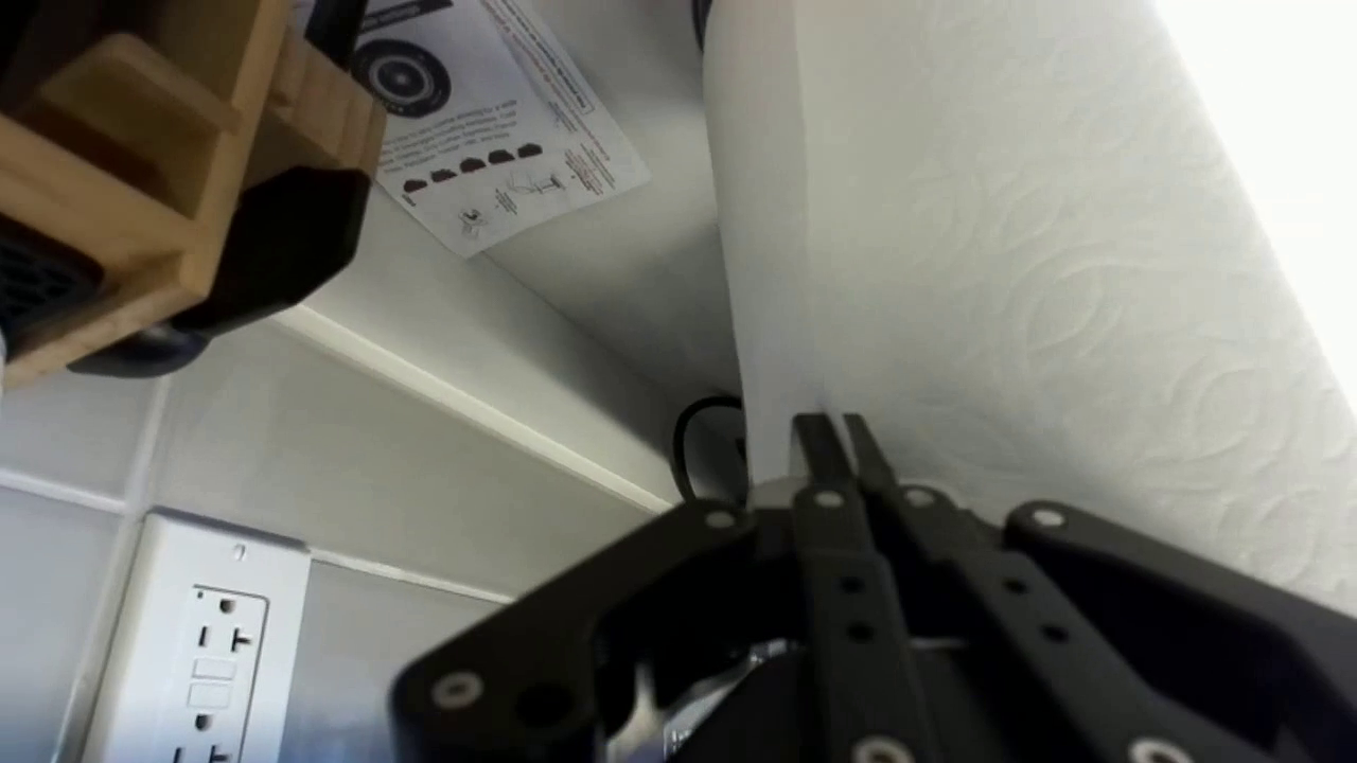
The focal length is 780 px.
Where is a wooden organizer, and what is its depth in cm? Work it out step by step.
Pixel: (191, 109)
Endpoints: (60, 69), (214, 275)
Apparent size = √((214 − 60)² + (275 − 69)²) = 257 px
Real size ≈ 5.8 cm
Distance = focal length × real size ÷ apparent size = 780 × 5.8 ÷ 257 = 17.6 cm
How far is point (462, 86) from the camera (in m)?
0.364
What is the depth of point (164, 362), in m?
0.252
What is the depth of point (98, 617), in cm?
26.6
